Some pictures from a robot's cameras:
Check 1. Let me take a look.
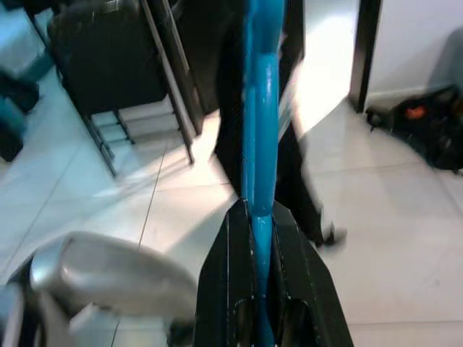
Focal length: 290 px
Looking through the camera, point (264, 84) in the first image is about 7cm away.
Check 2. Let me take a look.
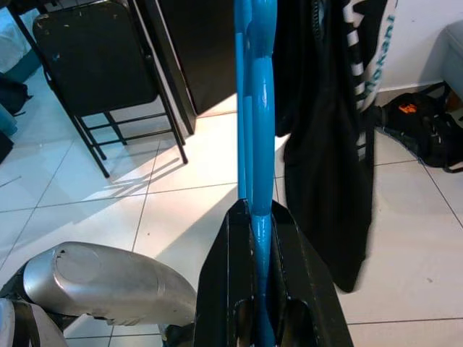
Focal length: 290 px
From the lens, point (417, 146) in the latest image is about 106cm away.
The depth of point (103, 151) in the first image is 125cm.
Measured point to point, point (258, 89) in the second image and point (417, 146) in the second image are 120cm apart.
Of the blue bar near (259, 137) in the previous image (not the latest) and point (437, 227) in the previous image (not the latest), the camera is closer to the blue bar near (259, 137) in the previous image (not the latest).
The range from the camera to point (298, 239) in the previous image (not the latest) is 8cm.
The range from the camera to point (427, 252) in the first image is 86cm.
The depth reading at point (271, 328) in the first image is 7cm.
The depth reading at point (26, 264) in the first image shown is 34cm.
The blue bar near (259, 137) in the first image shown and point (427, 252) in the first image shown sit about 101cm from each other.
